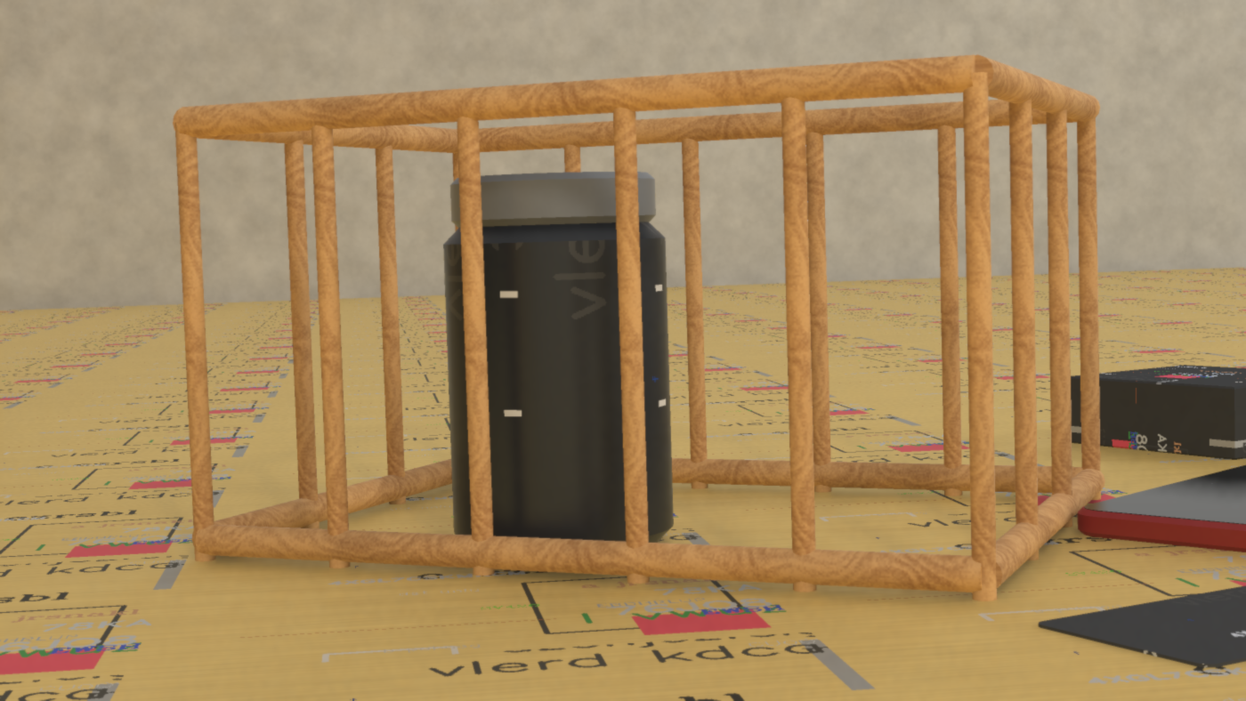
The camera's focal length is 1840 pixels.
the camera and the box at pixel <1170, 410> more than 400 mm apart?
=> yes
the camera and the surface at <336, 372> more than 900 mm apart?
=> no
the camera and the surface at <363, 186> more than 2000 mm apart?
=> yes
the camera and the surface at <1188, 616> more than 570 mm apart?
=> no
